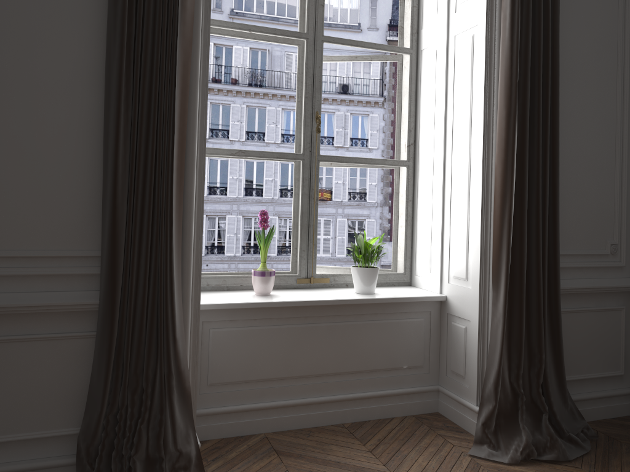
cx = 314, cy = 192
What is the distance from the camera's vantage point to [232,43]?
239 inches

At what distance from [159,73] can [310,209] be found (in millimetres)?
1345

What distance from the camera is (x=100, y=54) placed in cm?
227

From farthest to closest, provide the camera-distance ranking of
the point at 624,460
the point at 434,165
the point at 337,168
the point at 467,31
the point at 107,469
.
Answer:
the point at 337,168 > the point at 434,165 > the point at 467,31 > the point at 624,460 > the point at 107,469

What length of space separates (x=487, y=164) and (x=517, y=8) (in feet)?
2.71

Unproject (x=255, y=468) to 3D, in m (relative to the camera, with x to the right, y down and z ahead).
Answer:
(-0.27, 1.25, 2.46)

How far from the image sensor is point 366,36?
21.1 ft

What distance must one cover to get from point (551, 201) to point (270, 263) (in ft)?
12.3

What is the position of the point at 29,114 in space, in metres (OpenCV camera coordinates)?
(-1.14, -0.31, 2.17)

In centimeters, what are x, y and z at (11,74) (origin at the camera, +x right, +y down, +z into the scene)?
(-120, -46, 215)

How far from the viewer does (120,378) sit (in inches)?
85.5

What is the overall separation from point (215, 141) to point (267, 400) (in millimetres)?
3629

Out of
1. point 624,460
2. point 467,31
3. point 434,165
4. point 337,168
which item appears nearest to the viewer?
point 624,460

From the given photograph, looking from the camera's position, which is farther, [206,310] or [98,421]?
[206,310]

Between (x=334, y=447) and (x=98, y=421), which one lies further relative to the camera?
(x=334, y=447)

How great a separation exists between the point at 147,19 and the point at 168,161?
594 mm

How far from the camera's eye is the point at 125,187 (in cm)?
220

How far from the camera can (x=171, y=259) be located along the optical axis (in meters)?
2.28

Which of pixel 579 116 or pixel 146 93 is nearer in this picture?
pixel 146 93

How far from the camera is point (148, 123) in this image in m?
2.26

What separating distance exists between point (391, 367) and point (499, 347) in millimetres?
648

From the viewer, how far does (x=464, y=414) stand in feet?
9.75

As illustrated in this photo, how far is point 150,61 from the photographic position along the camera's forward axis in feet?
7.46
